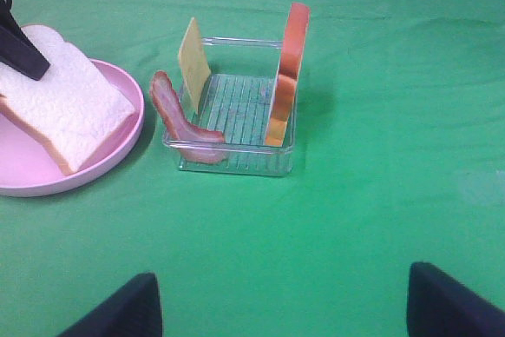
Which border of the image, left or right, is nearer to the bacon strip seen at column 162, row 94?
[1] left [2] right
Answer: 1
If the image were cropped to keep only x < width / 2, would the bacon strip be cut out?
[1] no [2] yes
Answer: 1
